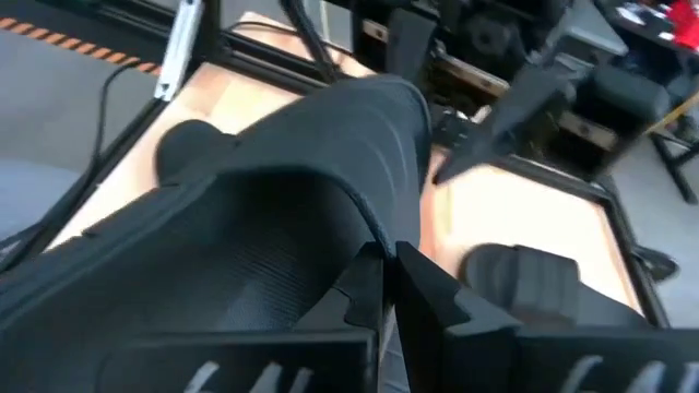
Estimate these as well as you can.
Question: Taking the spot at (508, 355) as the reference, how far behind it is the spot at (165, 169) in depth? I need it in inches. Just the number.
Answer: 13.3

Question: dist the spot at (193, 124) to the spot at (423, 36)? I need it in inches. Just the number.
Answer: 12.2

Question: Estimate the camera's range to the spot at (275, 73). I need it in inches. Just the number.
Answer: 22.6

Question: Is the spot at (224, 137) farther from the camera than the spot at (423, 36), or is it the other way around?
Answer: spot at (224, 137)

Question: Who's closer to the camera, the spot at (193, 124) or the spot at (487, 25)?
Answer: spot at (487, 25)

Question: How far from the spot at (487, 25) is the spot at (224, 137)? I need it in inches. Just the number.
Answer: 12.2

